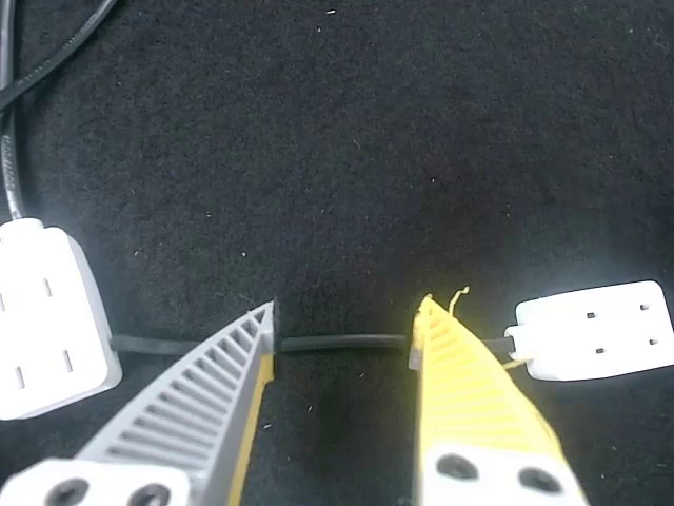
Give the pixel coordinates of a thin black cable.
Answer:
[337, 342]

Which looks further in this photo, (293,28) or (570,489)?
(293,28)

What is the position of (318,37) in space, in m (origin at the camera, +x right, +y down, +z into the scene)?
(-0.003, -0.091, 0.210)

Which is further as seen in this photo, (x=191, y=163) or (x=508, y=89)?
(x=508, y=89)

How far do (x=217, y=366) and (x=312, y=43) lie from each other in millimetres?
154

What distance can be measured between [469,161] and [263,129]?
0.09m

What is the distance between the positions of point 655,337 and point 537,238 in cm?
5.3

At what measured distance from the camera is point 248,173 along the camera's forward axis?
18.5cm

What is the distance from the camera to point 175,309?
0.542 ft

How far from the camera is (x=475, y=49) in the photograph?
0.725 feet

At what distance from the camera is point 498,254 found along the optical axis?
7.47 inches

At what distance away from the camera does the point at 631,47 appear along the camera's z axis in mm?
238

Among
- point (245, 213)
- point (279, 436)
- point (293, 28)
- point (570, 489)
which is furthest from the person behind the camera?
point (293, 28)

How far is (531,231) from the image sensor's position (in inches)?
7.68

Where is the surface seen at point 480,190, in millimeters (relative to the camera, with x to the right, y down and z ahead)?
(64, -23, 198)

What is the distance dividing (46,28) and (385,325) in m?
0.18

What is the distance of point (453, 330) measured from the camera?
124 millimetres

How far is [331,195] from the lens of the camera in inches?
7.35

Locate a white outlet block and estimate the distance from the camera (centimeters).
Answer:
(42, 328), 14.0 centimeters
